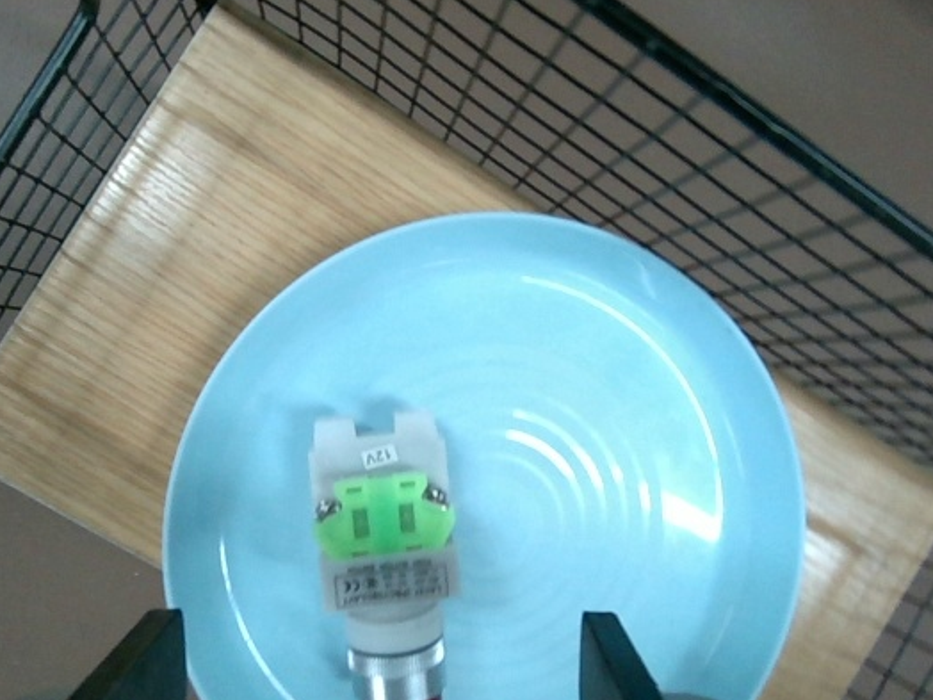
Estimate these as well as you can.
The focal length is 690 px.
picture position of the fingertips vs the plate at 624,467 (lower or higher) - lower
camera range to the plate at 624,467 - 209 millimeters
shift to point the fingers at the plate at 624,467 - 70 millimeters right, 35 millimeters up
